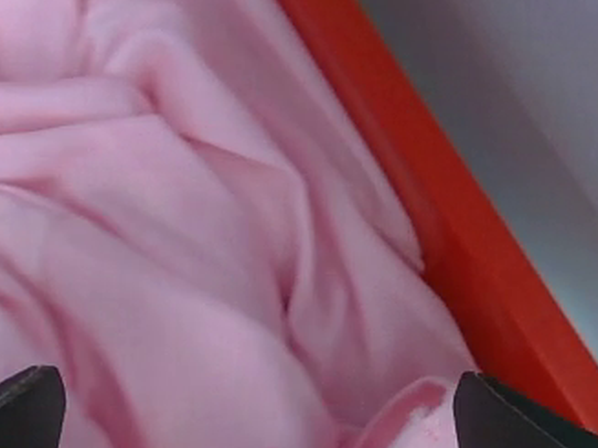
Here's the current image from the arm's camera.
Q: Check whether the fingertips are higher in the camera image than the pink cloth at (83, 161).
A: No.
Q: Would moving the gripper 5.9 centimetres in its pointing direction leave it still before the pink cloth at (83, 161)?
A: Yes.
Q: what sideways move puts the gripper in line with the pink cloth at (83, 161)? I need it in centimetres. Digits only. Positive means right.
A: -5.3
